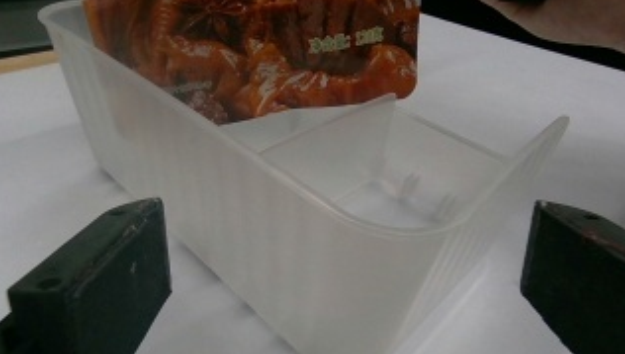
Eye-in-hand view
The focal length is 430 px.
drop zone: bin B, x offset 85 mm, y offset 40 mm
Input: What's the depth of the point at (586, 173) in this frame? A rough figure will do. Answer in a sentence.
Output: The distance from the camera to the point at (586, 173) is 323 millimeters.
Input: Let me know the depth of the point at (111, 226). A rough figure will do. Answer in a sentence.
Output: The picture puts the point at (111, 226) at a depth of 81 millimeters.
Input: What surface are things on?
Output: They are on a plain white surface.
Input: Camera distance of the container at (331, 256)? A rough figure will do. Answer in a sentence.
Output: In camera coordinates, the container at (331, 256) has a depth of 125 millimeters.
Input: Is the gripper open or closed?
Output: It is open.
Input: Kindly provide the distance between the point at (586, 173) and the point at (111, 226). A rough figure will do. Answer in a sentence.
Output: The straight-line distance between the point at (586, 173) and the point at (111, 226) is 344 millimeters.
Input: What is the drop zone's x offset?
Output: The x offset is 85 mm.
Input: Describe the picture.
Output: A translucent plastic bin with a divider holds a food package with a reddish-brown meat picture, seen between two dark gripper fingers.
